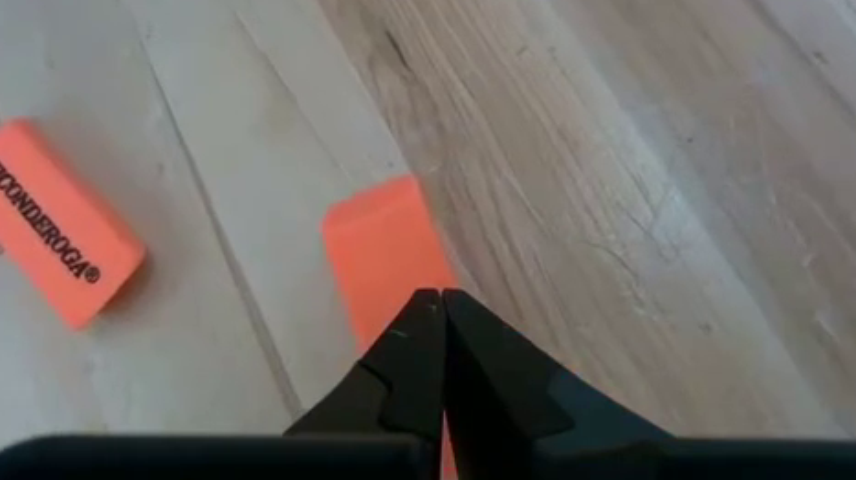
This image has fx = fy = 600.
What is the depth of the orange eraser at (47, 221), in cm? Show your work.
Actual size ~ 2.2 cm
Edges: (9, 256), (87, 186)
Apparent size = sqrt((87 - 9)**2 + (256 - 186)**2) = 105 px
Distance from the camera = focal length * actual size / apparent size = 600 * 2.2 / 105 = 12.6 cm
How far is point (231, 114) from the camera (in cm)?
13.7
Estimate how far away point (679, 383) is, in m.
0.109
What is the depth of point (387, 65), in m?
0.131
